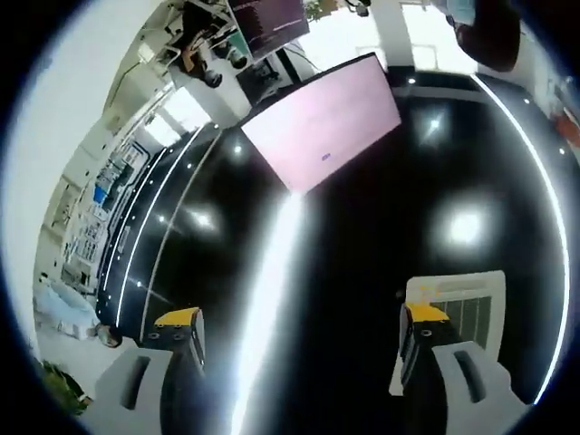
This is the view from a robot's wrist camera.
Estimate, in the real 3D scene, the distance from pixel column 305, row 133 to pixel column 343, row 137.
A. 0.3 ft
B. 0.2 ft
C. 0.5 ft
C

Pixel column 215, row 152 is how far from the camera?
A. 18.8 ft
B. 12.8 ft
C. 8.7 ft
B

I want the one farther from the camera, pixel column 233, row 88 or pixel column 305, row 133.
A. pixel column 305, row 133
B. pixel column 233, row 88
B

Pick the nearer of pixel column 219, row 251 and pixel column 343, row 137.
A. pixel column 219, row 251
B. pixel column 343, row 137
B

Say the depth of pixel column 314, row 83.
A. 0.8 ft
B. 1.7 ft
B

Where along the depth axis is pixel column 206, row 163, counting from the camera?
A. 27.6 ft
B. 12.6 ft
B

